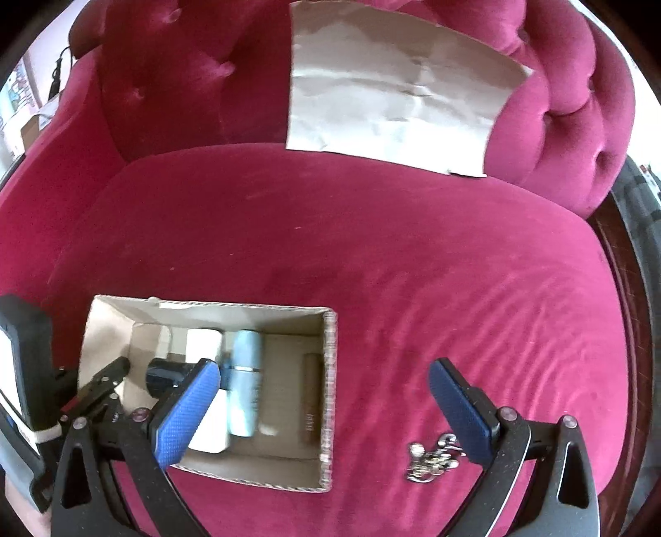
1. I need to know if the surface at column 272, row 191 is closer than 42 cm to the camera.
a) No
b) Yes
b
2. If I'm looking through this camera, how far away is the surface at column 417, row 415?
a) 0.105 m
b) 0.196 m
b
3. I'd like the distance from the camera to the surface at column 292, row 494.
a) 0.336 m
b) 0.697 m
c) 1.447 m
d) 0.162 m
d
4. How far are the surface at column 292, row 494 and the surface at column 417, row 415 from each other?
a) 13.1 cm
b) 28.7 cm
a
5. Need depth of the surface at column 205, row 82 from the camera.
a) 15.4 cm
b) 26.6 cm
b
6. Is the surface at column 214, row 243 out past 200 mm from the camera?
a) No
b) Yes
b
